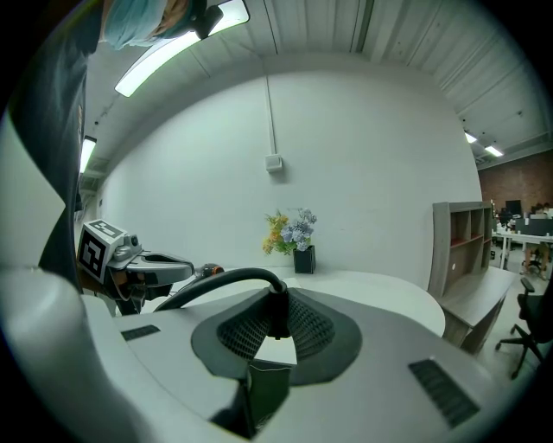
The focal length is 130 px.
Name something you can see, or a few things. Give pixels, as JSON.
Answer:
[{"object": "black cord", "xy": [207, 283]}]

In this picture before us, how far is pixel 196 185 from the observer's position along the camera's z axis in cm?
82.6

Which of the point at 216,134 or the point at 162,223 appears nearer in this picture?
the point at 216,134

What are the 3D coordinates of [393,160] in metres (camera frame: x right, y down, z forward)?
(0.717, -0.382, 0.613)

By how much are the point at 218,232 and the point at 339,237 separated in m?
0.738

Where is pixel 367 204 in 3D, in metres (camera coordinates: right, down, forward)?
(0.504, -0.096, 0.652)

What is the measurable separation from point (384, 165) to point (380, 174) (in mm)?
67

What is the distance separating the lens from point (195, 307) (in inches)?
2.52

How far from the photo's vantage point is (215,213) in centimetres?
80.2

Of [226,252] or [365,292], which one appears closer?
[365,292]

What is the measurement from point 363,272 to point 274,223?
461mm

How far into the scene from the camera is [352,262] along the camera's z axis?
670mm

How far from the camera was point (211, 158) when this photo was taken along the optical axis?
31.59 inches

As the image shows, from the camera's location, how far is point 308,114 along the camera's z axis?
2.260ft

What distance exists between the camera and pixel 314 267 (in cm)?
61.2

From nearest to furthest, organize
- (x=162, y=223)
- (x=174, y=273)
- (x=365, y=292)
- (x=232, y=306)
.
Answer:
(x=232, y=306), (x=174, y=273), (x=365, y=292), (x=162, y=223)

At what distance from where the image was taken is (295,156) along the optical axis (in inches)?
27.96

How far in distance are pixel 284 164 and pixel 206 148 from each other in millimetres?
600
